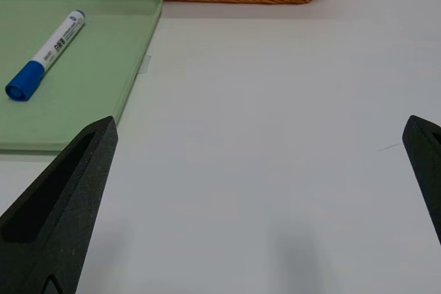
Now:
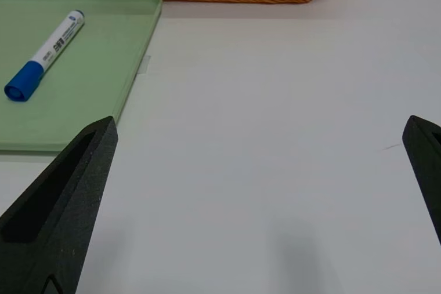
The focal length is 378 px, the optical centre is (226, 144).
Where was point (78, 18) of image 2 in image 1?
[79, 18]
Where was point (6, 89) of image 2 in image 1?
[7, 88]
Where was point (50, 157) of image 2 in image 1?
[50, 157]
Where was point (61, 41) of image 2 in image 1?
[61, 41]
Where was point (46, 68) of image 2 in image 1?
[46, 67]
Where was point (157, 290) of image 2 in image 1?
[158, 289]
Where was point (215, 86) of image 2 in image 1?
[216, 86]
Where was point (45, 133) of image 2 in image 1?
[46, 133]
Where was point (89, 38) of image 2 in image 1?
[89, 38]
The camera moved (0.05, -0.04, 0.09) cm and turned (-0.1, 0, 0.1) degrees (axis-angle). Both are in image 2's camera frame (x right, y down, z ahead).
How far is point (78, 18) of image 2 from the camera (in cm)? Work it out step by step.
In image 1: (79, 18)
Lens distortion: small
Without the rotation = (79, 18) rotated by (0.1, 0, -0.1) degrees = (79, 18)
Shift in x = 79 - 78 = 1 px, too small to triangulate
Depth by eye ≈ 38.2 cm
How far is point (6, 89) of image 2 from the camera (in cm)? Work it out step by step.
In image 1: (7, 88)
Lens distortion: small
Without the rotation = (7, 88) rotated by (0.1, 0, -0.1) degrees = (7, 88)
Shift in x = 7 - 6 = 1 px, too small to triangulate
Depth by eye ≈ 29.5 cm
